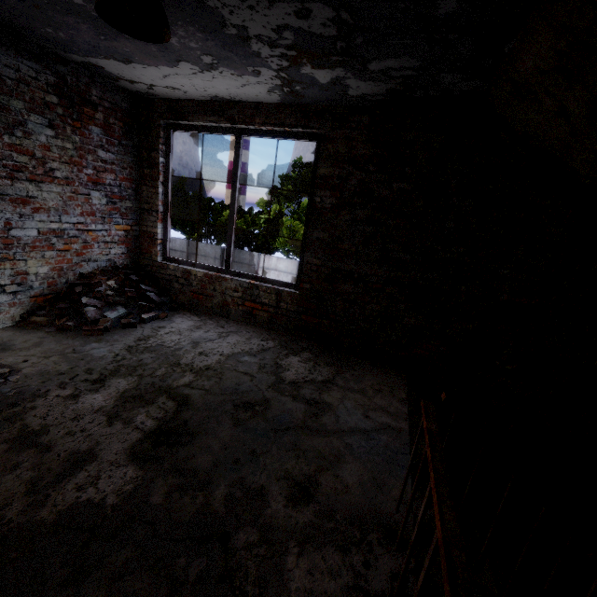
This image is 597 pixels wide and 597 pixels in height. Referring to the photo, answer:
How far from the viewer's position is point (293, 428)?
8.57 ft

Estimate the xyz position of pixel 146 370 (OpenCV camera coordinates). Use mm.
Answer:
(-1597, 762, 3145)

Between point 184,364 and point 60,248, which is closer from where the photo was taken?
point 184,364

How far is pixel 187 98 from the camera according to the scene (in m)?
4.36

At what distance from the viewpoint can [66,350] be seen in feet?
10.8

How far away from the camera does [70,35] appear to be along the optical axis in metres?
3.04

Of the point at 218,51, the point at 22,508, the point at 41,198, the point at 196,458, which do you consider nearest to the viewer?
the point at 22,508

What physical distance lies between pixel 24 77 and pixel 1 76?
23cm

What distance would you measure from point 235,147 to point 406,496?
4.63m

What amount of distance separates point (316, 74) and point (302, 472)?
368 cm

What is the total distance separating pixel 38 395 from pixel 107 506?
1.41m

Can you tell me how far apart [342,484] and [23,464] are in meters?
2.11

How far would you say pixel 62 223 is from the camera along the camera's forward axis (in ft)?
13.0

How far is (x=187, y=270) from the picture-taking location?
5004 millimetres

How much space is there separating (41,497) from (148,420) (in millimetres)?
784

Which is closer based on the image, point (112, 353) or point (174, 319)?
point (112, 353)

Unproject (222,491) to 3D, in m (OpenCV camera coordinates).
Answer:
(-0.49, 1.25, 1.94)

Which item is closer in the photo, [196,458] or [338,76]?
[196,458]

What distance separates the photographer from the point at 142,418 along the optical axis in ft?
8.09

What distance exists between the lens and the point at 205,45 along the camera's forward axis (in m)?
2.83

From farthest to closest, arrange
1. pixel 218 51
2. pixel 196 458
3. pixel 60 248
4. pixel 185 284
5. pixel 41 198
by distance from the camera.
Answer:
pixel 185 284, pixel 60 248, pixel 41 198, pixel 218 51, pixel 196 458

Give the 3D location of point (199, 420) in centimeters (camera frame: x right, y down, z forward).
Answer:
(-85, 104, 254)

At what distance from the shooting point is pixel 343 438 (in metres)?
2.58
